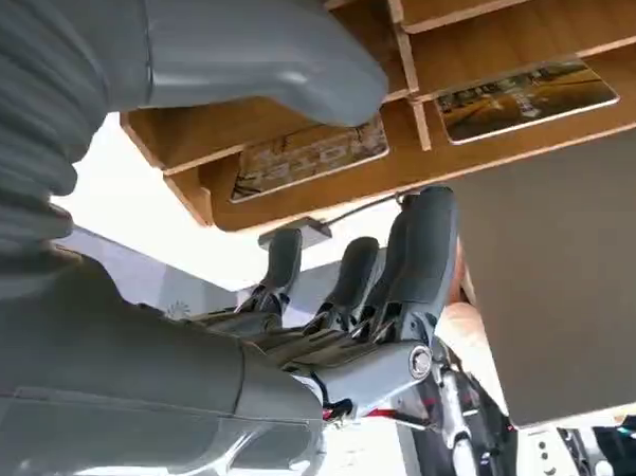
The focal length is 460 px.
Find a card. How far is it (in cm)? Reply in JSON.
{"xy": [556, 91], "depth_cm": 15.4}
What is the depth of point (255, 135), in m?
0.18
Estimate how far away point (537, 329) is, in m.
0.32
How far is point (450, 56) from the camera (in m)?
0.18
